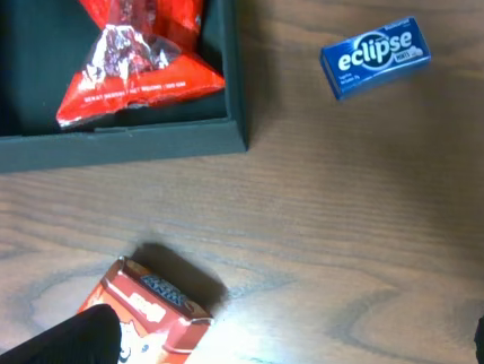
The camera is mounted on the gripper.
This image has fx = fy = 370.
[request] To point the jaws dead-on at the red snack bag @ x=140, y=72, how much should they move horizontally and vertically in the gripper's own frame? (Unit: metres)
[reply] 0.10 metres to the left, then 0.05 metres up
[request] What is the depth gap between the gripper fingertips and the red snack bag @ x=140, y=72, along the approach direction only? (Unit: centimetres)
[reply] 17 centimetres
